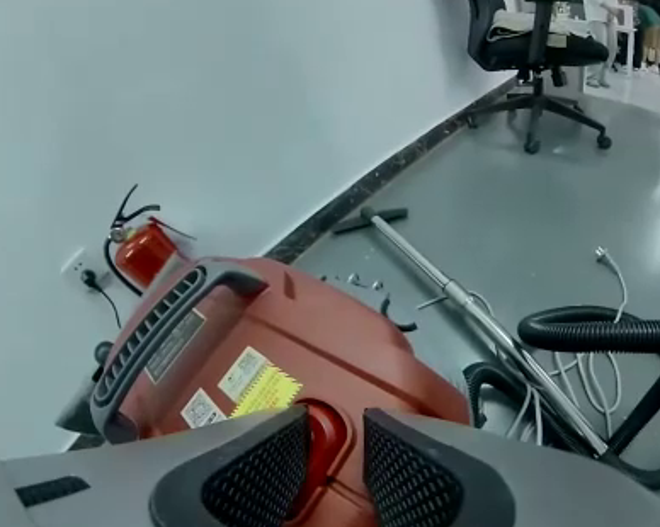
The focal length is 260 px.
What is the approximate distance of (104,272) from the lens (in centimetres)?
52.1

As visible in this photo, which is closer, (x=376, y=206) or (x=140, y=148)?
(x=140, y=148)

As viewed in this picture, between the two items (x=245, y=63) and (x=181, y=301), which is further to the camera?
(x=245, y=63)

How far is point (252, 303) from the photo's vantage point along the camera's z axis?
167mm

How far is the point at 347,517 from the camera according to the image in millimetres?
80

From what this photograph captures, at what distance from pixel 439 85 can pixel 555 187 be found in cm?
68.2

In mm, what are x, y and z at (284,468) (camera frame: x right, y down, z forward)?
(-18, 78, 80)

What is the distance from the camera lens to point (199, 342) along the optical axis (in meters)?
0.159

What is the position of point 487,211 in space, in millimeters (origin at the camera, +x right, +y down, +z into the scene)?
(506, -174, 748)

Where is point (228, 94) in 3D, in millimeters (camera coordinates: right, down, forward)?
(-253, -427, 566)

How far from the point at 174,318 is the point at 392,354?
124mm

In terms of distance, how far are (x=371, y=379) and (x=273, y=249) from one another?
0.734 m

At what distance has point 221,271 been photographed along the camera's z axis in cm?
14.5

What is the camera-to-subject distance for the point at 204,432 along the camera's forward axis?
0.069 meters

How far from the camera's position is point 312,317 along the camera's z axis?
0.515 ft

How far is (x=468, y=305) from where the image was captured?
506 mm

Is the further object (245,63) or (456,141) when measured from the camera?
(456,141)

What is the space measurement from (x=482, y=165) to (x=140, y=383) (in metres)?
1.191

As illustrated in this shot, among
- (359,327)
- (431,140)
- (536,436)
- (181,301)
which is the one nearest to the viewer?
(181,301)

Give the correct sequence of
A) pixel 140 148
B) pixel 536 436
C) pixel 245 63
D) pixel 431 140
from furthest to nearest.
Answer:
1. pixel 431 140
2. pixel 245 63
3. pixel 140 148
4. pixel 536 436

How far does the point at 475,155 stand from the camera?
0.995 meters

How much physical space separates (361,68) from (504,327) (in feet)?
2.892

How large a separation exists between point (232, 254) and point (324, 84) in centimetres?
58.7
